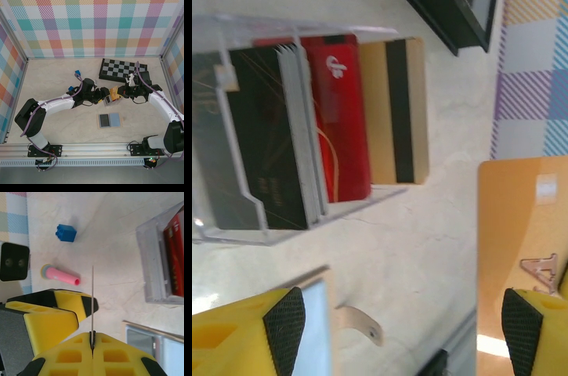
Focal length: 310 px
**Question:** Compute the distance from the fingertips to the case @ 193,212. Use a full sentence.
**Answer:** From the fingertips, the distance to the case @ 193,212 comes to 5.2 inches.

